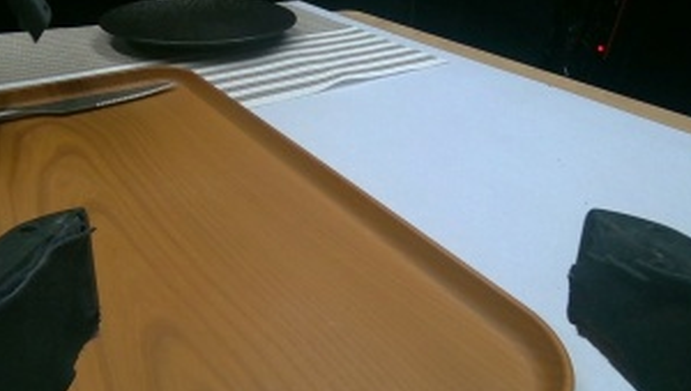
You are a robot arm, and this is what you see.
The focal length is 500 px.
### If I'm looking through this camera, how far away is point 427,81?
Point 427,81 sits 46.8 centimeters from the camera.

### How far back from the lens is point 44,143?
Along the camera's viewing axis, point 44,143 is 30.5 centimeters out.

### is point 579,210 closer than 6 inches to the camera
No

